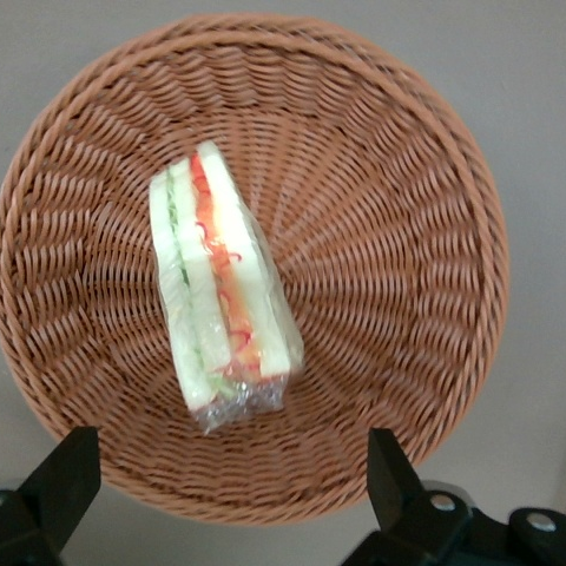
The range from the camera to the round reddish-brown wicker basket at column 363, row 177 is 283 mm.
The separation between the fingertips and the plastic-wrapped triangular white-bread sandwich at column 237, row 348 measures 38 mm.
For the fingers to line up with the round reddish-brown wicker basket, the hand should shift 70 mm right.
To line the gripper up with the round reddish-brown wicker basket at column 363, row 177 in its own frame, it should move 70 mm right and 100 mm up.
